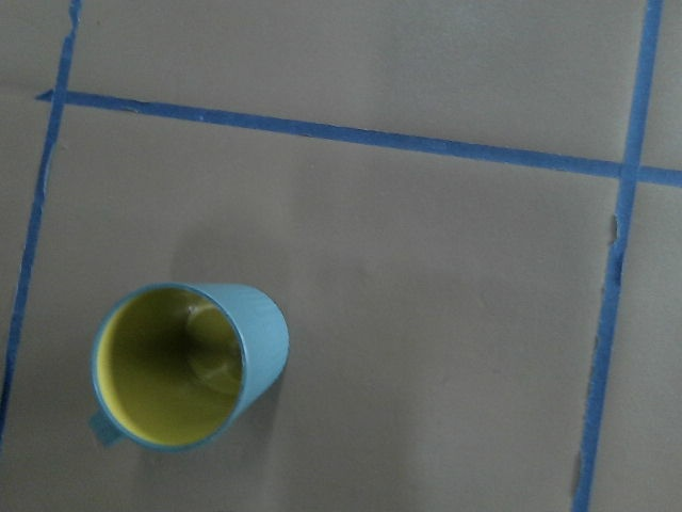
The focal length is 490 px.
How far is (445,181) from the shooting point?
1.065 ft

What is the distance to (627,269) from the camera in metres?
0.309

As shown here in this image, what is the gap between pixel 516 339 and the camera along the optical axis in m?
0.316

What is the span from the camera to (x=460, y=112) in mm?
325

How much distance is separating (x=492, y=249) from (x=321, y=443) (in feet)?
0.562

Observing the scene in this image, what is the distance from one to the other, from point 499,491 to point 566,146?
224 mm

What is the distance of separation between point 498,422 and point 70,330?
0.302m

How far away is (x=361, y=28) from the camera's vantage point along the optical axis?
1.100ft

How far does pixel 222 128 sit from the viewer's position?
13.58 inches

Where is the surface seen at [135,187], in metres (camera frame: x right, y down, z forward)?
(-0.147, -0.048, 0.351)

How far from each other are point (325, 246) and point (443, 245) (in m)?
0.079

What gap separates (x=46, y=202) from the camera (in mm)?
359

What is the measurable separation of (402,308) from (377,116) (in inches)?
5.10

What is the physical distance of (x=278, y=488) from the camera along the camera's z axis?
1.089ft

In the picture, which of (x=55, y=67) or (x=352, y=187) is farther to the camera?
(x=55, y=67)

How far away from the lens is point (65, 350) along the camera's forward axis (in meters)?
0.354

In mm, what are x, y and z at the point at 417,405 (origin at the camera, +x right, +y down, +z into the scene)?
(49, 99, 322)

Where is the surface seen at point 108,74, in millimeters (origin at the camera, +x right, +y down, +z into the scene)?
(-170, -131, 357)

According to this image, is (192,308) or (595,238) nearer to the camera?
(595,238)

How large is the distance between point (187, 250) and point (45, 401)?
0.498 ft

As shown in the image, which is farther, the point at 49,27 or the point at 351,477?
the point at 49,27
